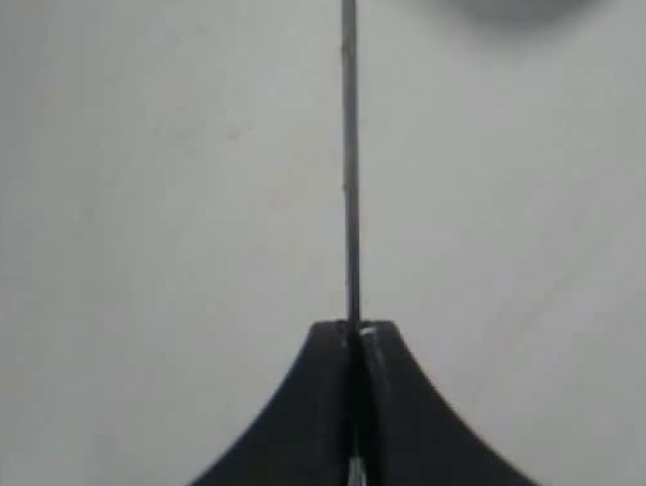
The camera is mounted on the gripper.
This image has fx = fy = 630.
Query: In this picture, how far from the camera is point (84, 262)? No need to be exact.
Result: ~21 cm
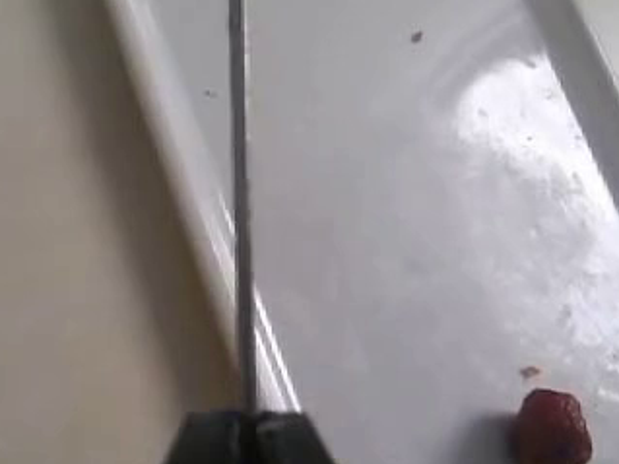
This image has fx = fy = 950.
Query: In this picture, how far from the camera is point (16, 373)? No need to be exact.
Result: ~23 cm
